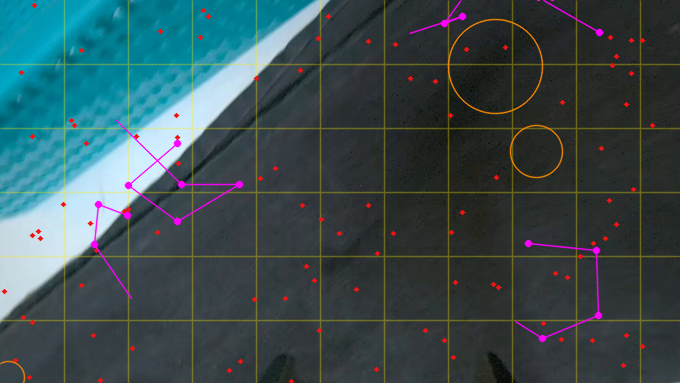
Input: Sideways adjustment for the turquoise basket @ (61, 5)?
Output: It comes to 0.089 meters to the left.
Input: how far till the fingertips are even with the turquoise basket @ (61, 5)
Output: Approx. 0.055 meters.
